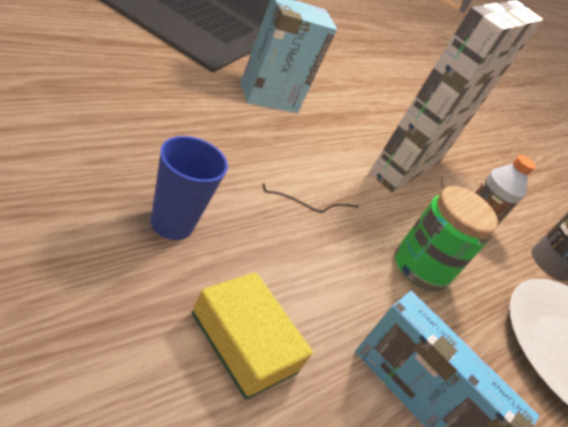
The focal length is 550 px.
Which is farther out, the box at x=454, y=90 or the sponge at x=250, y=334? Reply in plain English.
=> Farther: the box
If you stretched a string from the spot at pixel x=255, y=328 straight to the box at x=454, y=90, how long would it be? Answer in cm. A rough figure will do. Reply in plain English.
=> Best guess: 44 centimeters.
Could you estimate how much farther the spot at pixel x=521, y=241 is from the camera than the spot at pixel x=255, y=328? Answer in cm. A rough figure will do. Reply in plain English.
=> I'd say 38 centimeters.
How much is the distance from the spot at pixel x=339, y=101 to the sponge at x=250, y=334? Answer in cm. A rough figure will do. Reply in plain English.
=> Just about 61 centimeters.
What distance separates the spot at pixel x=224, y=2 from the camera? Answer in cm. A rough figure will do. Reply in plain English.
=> 109 centimeters.
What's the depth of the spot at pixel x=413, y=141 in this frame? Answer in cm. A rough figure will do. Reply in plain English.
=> Looks like 81 centimeters.
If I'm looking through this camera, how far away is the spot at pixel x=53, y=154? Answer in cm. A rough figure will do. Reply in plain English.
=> It's about 65 centimeters away.
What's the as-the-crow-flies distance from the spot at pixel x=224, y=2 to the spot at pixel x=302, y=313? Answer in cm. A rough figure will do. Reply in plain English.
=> Looks like 72 centimeters.
